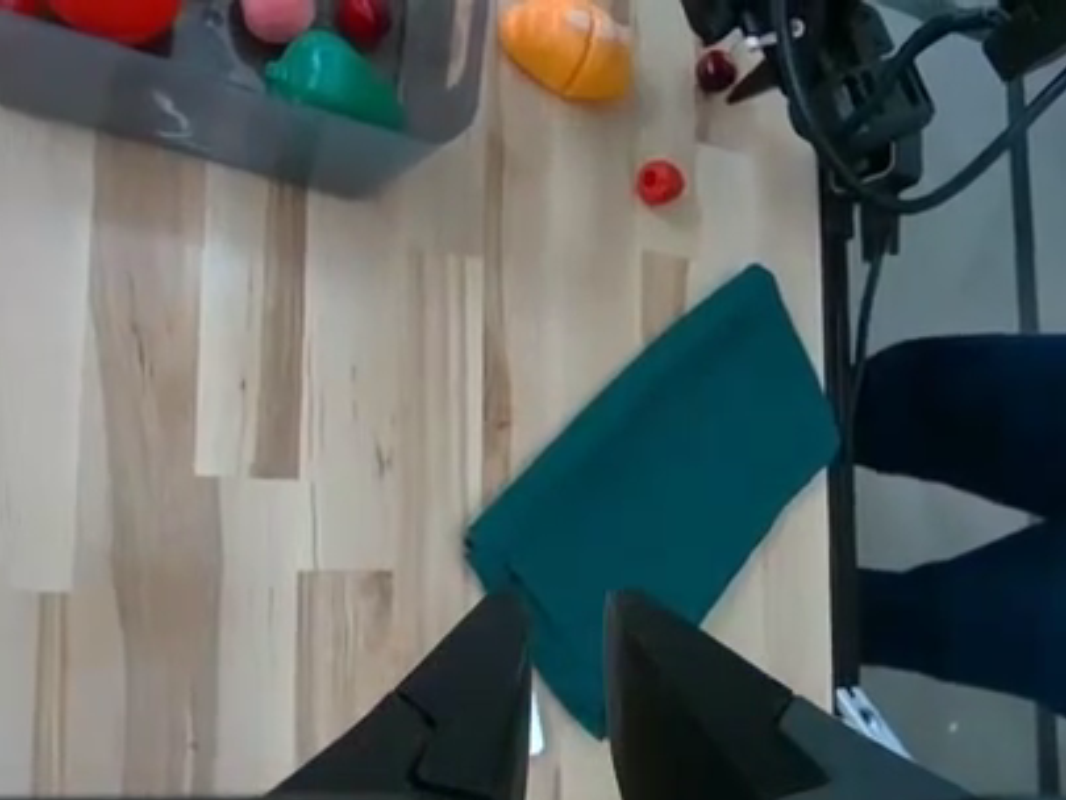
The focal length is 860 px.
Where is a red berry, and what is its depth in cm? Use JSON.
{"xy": [659, 175], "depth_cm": 44.9}
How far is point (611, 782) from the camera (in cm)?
43.1
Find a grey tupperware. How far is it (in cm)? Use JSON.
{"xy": [177, 101], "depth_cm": 31.6}
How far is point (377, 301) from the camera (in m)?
0.396
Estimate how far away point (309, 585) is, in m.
0.373
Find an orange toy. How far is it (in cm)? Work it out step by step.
Location: (564, 40)
Edges: (506, 51), (630, 51)
Apparent size = 630 - 506 = 124 px
Real size ≈ 6.3 cm
Distance from the camera = focal length * real size / apparent size = 860 * 6.3 / 124 = 43.7 cm
